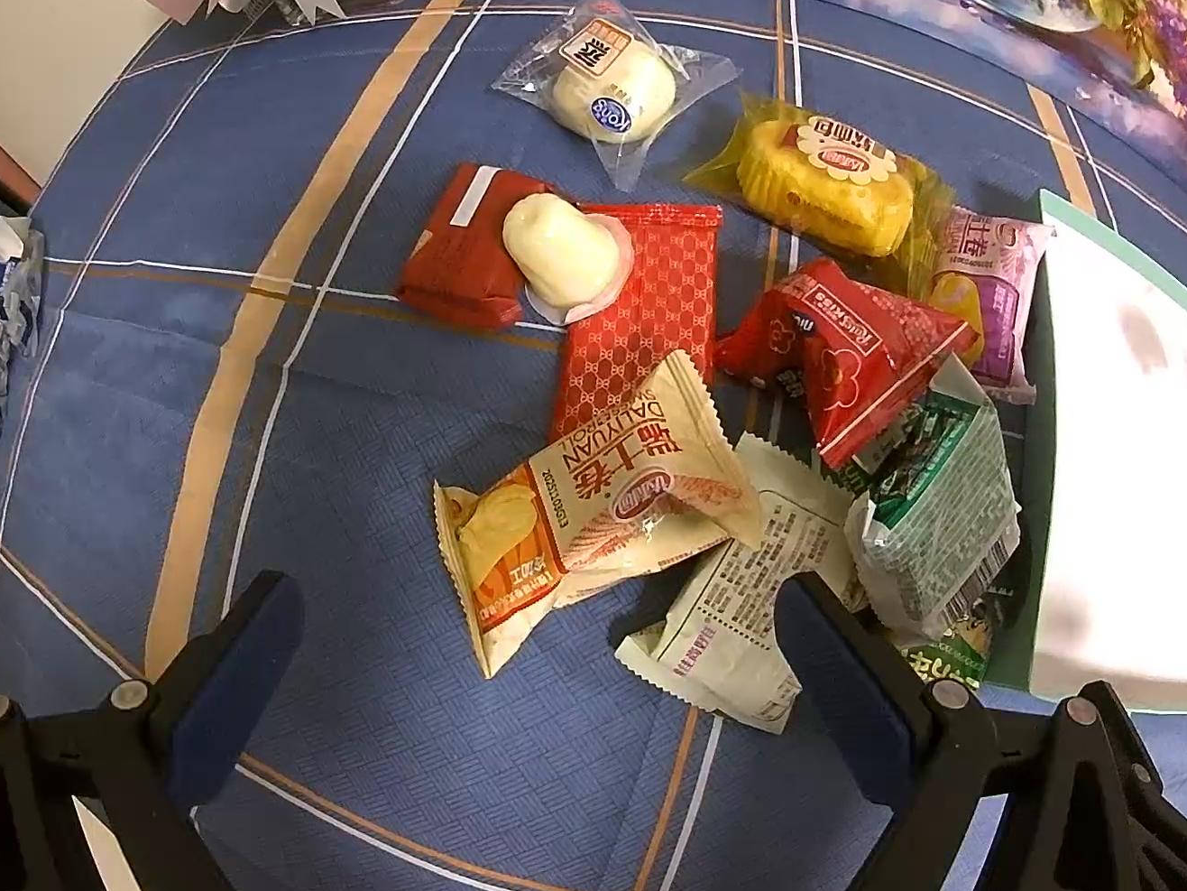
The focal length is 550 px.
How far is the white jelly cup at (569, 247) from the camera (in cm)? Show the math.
Real size ≈ 4.7 cm
Opposite edges: (545, 193), (598, 310)
Apparent size = √((598 - 545)² + (310 - 193)²) = 128 px
Distance = focal length · real size / apparent size = 550 · 4.7 / 128 = 20.2 cm
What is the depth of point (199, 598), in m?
0.204
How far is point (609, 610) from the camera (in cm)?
18.2
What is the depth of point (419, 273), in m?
0.207
